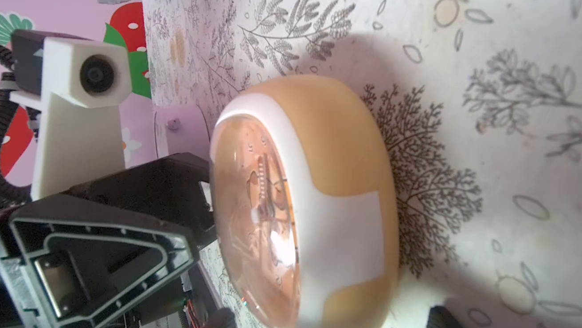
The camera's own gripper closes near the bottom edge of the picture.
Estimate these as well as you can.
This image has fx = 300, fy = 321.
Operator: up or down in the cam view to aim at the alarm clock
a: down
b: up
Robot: b
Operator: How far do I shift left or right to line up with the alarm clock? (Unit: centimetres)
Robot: Left: 0.9 cm
